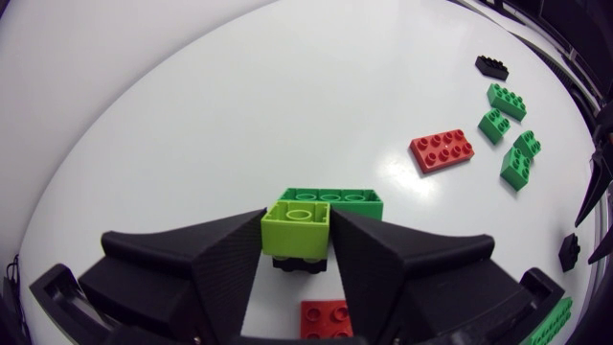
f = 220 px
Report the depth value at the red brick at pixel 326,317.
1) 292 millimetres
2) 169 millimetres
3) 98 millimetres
3
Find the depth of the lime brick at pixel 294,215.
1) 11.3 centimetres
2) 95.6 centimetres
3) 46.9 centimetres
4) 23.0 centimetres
1
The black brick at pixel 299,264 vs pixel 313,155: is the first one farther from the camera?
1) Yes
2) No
2
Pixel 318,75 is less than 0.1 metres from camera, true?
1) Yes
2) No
2
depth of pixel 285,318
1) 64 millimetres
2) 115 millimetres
2
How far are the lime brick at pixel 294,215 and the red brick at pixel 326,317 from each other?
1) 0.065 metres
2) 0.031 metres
1
